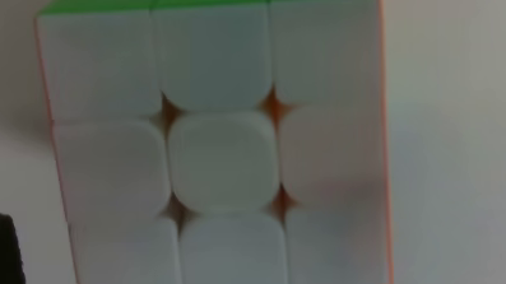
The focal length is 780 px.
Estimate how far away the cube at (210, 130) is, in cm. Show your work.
True size ≈ 5.5 cm
Endpoints: (54, 143), (384, 117)
Size in the image = sqrt((384 - 54)^2 + (143 - 117)^2) = 331 px
Distance from the camera = focal length * true size / size in the image = 780 * 5.5 / 331 = 13.0 cm
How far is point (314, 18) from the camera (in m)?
0.125
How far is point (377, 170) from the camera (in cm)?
13.2
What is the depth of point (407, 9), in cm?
18.1
